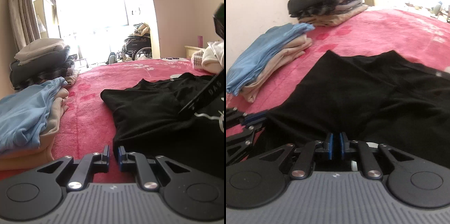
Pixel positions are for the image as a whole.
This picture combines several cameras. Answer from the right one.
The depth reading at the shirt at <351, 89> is 190 mm.
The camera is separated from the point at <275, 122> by 190 mm.
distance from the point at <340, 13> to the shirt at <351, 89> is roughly 357 mm
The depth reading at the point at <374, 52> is 241 mm.
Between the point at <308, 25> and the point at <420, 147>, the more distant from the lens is the point at <308, 25>.
